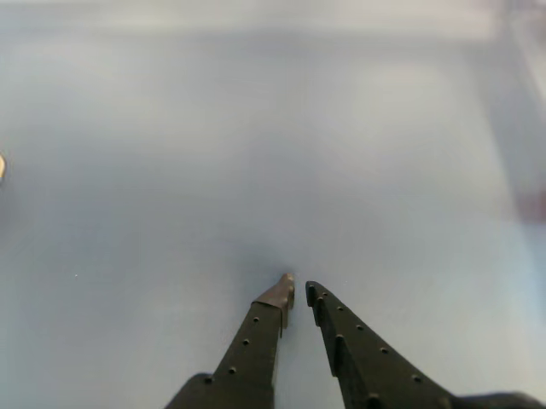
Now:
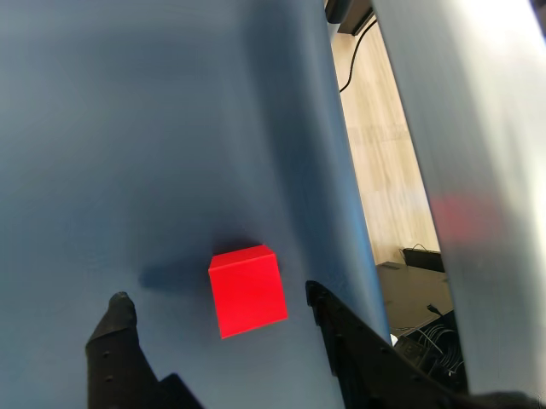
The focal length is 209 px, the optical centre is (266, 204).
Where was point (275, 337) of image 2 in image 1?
out of view
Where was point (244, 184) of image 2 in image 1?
out of view
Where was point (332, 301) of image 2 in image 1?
on the gripper
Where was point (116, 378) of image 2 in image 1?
on the gripper
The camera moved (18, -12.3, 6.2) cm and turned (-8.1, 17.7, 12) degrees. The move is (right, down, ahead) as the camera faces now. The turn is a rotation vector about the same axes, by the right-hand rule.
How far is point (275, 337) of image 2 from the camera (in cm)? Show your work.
Match in image 1: out of view, so can't triangulate
Depth by eye ~ 14.1 cm
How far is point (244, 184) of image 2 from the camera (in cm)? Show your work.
Match in image 1: out of view, so can't triangulate
Depth by eye ~ 14.2 cm
